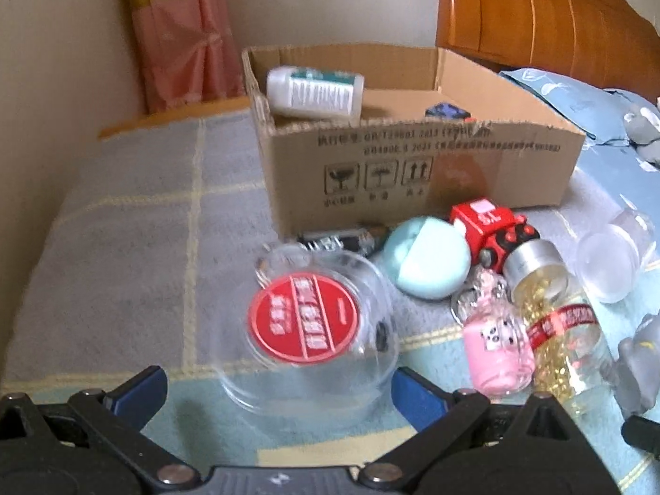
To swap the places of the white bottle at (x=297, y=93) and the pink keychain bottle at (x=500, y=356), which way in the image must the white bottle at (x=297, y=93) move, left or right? right
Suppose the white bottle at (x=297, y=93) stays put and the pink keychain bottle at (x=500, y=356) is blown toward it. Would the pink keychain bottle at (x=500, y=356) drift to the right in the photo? no
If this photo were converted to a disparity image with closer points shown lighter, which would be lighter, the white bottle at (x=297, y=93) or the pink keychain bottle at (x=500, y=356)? the pink keychain bottle
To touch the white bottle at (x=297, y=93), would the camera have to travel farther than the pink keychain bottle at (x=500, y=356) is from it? yes
